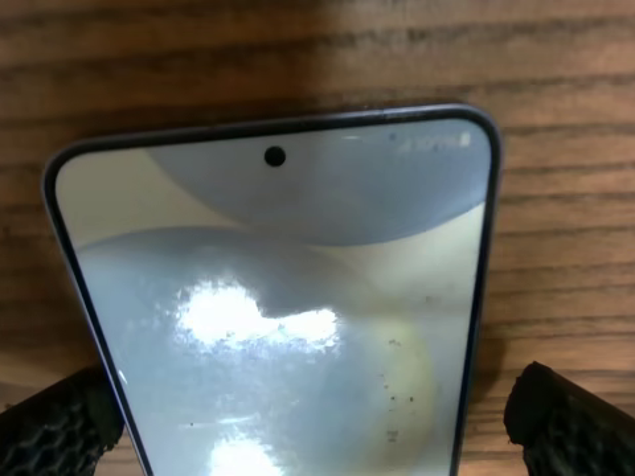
- For this image, determine the depth of point (550,284). Answer in inches. Just the number.
= 3.8
- Please determine how far apart point (553,154) and point (31,401) are. Answer in inches. Just the number.
= 4.2
- does point (581,370) sit closer to the lens than point (99,193) does
= no
- Is point (31,401) less than 7 inches out from the lens?
= yes
- Tell me how far it is between point (564,270) and point (581,370). Answer in inches. Just the number.
= 1.3
- What's the camera's distance to point (553,154)? Answer in inches. Just the number.
= 3.3
- Calculate the distance from point (311,298) to point (99,193). Answer in inches. Just the number.
= 1.7
